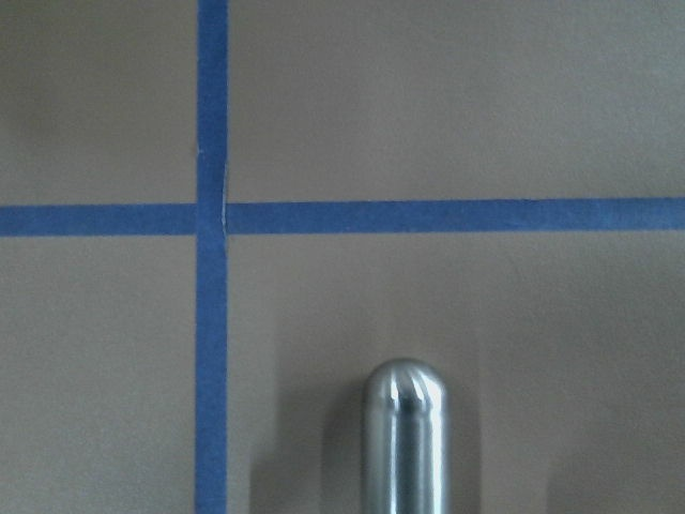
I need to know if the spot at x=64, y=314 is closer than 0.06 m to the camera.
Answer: no
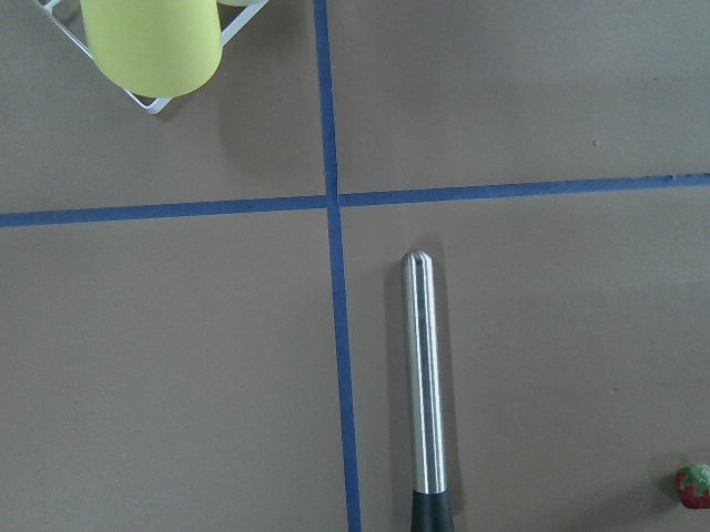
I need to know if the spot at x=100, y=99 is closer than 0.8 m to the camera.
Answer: yes
